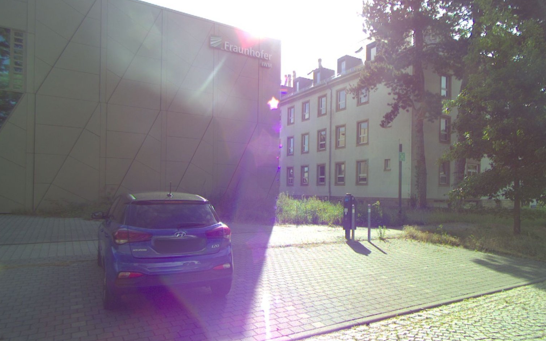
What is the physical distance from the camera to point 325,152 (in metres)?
36.2

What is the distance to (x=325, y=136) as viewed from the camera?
3627 cm

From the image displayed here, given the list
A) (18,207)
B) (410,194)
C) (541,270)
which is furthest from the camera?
(410,194)

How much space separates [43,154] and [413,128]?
2102cm

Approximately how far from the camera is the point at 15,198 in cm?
1483

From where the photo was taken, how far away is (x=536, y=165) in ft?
33.8

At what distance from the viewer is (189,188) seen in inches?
731

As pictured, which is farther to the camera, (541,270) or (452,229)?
(452,229)

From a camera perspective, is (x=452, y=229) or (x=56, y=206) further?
(x=56, y=206)

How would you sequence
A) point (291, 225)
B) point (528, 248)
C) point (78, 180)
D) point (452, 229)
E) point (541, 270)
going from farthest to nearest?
point (78, 180), point (291, 225), point (452, 229), point (528, 248), point (541, 270)

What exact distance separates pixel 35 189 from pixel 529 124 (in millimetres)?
19138

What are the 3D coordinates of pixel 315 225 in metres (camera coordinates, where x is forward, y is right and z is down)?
(13.74, 1.67, 2.05)

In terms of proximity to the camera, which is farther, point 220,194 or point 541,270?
point 220,194

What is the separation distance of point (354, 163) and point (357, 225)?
19.2m

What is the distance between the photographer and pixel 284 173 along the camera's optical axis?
42.7 meters

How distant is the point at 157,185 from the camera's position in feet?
58.1

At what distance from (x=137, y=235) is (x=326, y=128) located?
32.9 metres

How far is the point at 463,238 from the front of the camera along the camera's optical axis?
34.9ft

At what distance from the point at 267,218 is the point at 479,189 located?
820cm

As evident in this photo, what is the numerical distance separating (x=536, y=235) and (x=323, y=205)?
331 inches

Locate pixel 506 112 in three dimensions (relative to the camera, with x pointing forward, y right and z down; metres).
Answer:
(11.01, 7.26, -1.72)

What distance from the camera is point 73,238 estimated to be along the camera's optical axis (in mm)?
9279

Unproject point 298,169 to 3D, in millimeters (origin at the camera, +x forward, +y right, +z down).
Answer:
(40268, 2869, -19)
